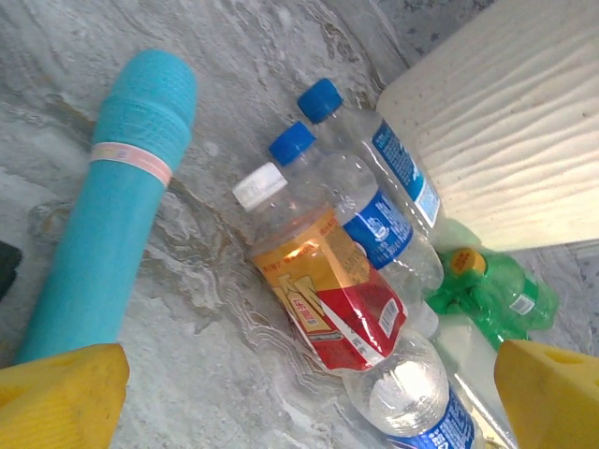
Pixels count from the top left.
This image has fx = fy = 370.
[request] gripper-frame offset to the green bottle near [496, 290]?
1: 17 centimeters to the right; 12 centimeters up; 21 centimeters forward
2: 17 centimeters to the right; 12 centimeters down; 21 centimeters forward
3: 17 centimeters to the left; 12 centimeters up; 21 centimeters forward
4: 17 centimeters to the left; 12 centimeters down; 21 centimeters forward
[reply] 2
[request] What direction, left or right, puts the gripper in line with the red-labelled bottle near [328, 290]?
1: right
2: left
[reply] 1
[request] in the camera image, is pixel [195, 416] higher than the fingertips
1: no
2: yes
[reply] 1
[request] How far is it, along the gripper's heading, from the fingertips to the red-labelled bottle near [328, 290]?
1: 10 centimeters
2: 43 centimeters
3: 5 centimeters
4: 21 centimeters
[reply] 1
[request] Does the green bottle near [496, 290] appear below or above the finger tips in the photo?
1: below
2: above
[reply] 2
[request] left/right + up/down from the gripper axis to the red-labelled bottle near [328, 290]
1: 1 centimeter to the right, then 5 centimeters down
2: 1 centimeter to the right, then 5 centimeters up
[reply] 1
